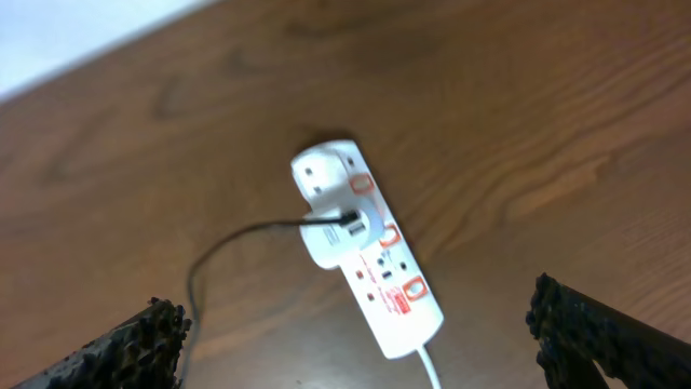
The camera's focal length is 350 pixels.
In camera coordinates, point x=543, y=253 has a depth of 34.5 cm.
From the lens, point x=265, y=91 is about 37.3 cm away.
Point x=328, y=160 and point x=296, y=290 sit about 13.4 cm from each other.
The straight-line distance between point x=374, y=232 and point x=543, y=253 is 18.1 cm.
The distance between the camera and point x=557, y=110 comes out to 35.9 cm.
The depth of point x=328, y=160 is 33.2 cm.
